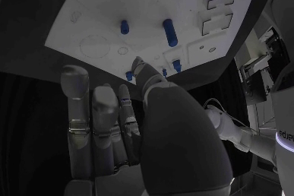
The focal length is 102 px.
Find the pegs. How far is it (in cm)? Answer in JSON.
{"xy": [169, 31], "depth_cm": 14.3}
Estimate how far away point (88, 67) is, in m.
0.233
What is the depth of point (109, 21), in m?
0.122
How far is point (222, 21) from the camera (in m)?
0.142
